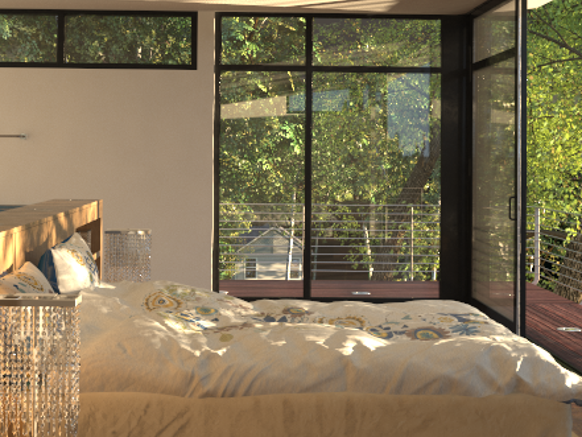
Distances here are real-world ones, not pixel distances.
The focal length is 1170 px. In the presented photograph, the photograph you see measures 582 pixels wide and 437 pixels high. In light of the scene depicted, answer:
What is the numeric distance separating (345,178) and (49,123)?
254 centimetres

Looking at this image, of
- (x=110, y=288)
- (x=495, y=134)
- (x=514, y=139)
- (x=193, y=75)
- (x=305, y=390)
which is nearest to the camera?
(x=305, y=390)

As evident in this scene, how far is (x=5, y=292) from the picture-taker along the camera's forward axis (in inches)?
157

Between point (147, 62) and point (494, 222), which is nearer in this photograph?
point (494, 222)

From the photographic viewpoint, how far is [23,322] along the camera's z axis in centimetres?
328

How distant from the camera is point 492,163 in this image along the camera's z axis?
893 cm

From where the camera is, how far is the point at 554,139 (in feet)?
38.9

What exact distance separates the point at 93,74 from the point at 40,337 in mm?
6687

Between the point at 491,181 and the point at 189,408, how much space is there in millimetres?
5445

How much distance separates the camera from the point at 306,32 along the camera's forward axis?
9888 millimetres

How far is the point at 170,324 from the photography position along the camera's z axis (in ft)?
14.1

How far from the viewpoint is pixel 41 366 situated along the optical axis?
130 inches

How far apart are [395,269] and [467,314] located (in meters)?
5.08

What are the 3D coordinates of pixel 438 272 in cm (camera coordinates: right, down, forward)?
(126, 46, 1005)

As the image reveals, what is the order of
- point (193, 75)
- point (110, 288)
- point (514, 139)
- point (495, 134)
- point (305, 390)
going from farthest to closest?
point (193, 75) → point (495, 134) → point (514, 139) → point (110, 288) → point (305, 390)

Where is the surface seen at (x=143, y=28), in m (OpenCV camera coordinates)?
(-1.26, -1.61, 9.81)

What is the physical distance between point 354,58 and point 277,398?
6.29 meters

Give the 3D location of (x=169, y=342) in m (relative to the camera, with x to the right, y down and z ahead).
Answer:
(-0.42, 0.43, 4.09)

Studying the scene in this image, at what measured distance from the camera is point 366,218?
9995mm

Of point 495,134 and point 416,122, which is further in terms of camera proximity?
point 416,122

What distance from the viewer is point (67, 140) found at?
9.75 metres

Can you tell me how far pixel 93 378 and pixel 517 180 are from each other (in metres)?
4.79

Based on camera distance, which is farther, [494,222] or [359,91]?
[359,91]
